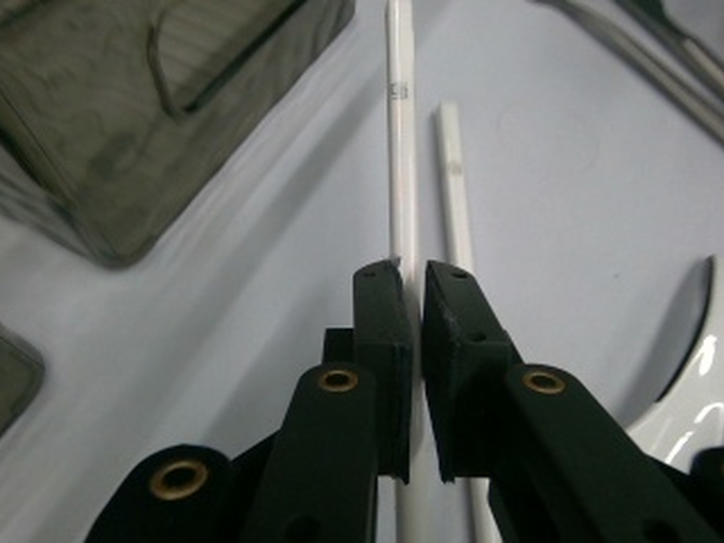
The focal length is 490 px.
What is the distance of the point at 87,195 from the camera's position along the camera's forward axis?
0.380 ft

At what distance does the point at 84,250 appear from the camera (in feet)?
0.453

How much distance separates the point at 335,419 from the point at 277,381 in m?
0.074

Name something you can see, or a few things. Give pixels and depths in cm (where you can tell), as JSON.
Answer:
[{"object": "counter", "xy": [566, 204], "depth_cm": 17.2}, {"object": "dark mesh bin", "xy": [148, 102]}, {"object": "white ceramic soup spoon", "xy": [707, 351], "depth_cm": 13.6}]

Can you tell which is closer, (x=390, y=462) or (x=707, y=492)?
(x=707, y=492)

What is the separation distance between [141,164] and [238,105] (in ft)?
0.138

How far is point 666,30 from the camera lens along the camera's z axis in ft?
0.719

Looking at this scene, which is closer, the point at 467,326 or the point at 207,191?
the point at 467,326

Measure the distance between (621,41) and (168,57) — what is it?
0.635ft

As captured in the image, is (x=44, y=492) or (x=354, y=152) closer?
(x=44, y=492)

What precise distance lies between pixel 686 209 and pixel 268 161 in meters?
0.151

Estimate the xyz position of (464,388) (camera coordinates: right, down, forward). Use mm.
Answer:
(16, 19, 78)

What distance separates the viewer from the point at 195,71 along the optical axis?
129 mm

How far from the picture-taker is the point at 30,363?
0.398 feet

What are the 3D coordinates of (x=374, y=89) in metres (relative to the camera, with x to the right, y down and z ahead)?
(0.005, -0.071, 0.190)

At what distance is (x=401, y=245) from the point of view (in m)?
0.105

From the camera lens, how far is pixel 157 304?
5.57 inches

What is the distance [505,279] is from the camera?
155 millimetres
